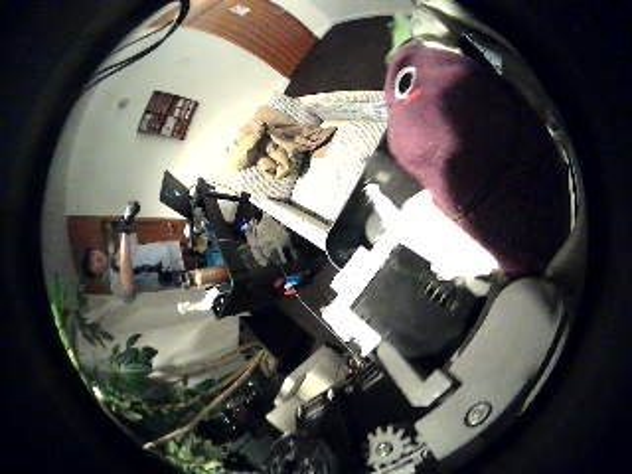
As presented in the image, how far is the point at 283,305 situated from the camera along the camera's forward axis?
1525 mm

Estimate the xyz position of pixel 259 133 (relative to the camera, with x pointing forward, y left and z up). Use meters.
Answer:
(0.612, 0.253, 0.483)

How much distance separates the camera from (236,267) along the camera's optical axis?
630 millimetres

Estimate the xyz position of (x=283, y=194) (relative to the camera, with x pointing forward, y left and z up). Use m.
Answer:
(0.941, 0.186, 0.251)

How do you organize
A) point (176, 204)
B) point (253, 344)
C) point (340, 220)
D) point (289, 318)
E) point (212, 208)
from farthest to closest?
1. point (289, 318)
2. point (253, 344)
3. point (212, 208)
4. point (176, 204)
5. point (340, 220)

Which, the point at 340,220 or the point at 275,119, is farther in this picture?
the point at 275,119

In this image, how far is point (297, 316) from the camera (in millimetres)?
1418

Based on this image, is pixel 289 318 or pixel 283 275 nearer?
pixel 283 275

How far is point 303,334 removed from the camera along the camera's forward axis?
1.334 meters

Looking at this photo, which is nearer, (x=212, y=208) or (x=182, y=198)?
(x=182, y=198)

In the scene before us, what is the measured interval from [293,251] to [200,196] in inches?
31.61

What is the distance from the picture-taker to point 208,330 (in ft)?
4.869

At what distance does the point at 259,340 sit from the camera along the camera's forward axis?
103.9 centimetres

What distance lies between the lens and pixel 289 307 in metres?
1.475

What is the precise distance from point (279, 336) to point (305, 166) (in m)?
1.449

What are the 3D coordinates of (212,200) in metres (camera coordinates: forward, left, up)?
(0.897, 0.689, 0.226)

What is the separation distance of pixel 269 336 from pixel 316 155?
4.941ft

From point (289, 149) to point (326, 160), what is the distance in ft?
0.754

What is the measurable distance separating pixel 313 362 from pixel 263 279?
2.624 ft

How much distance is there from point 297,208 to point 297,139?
1.379ft

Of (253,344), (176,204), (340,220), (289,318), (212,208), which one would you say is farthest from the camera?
(289,318)

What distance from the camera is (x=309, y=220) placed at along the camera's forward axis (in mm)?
782

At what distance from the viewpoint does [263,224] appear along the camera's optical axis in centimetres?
115.9
